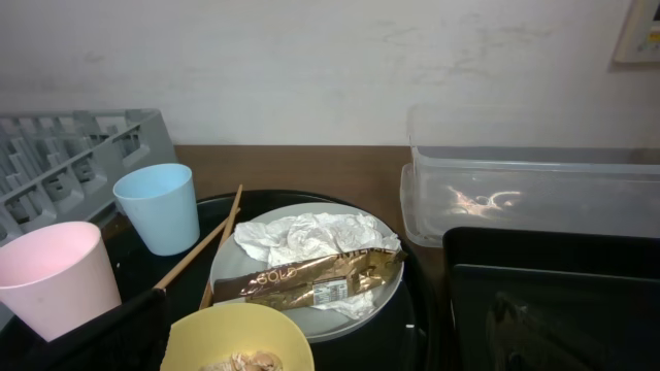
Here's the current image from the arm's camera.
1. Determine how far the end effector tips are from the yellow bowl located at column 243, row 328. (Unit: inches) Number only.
7.0
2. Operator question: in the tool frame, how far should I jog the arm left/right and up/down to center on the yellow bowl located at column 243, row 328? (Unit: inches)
2.4 left; 5.0 down
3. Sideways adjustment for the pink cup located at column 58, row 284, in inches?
7.5 left
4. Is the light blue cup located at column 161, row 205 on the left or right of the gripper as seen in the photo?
left
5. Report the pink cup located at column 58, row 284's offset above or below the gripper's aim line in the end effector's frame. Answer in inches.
3.6 down
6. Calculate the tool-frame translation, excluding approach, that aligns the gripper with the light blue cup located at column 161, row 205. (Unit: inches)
6.5 left; 3.4 down
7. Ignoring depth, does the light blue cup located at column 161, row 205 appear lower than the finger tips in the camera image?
no
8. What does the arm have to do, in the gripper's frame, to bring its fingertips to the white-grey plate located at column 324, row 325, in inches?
0.1 left; 6.1 down; 5.4 forward
